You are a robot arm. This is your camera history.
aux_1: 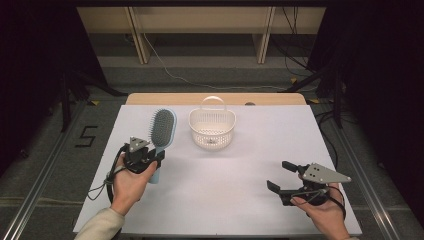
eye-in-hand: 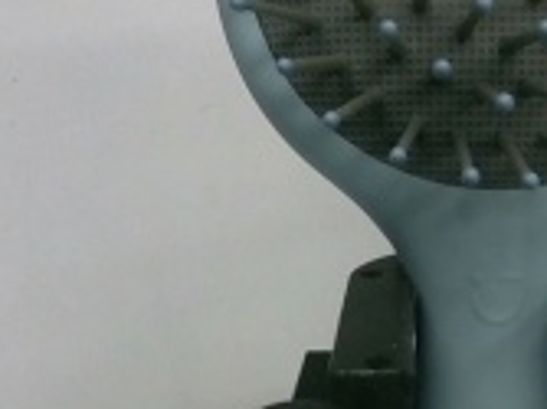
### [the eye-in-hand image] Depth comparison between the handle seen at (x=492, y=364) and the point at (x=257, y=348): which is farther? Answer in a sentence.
The point at (x=257, y=348) is further.

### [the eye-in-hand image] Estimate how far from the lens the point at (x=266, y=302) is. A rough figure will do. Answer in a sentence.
It's about 24 centimeters away.

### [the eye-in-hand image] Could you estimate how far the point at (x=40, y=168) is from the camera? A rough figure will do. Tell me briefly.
29 centimeters.

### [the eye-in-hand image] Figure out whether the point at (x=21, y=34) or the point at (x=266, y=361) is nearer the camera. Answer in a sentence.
The point at (x=266, y=361) sits closer.

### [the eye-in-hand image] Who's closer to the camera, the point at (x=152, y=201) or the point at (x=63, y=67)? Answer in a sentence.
That would be the point at (x=152, y=201).

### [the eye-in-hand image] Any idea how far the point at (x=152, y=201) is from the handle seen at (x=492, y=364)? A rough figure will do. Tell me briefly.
approx 21 centimeters

